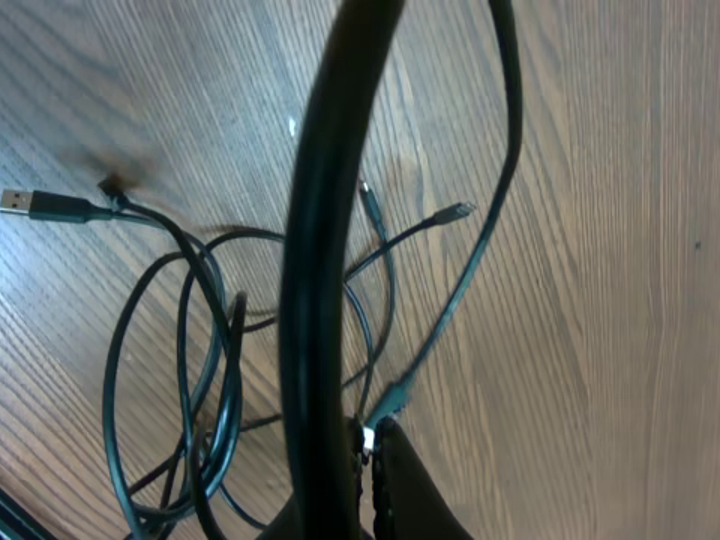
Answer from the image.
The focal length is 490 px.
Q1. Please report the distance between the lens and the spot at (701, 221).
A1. The depth is 18.4 inches.

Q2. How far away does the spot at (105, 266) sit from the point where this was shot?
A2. Somewhere near 12.2 inches.

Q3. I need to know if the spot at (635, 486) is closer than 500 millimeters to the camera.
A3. No.

